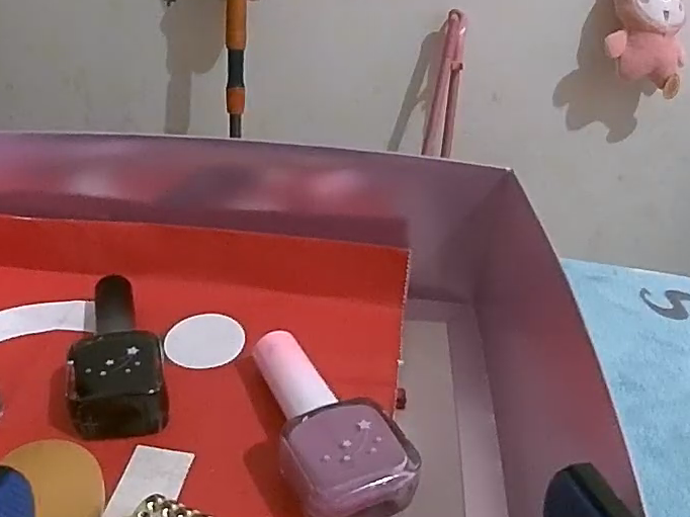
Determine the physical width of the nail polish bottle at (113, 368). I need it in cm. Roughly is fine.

The nail polish bottle at (113, 368) is roughly 3 centimetres across.

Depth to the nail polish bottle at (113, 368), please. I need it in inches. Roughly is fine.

The estimated depth of the nail polish bottle at (113, 368) from the camera is 8 inches.

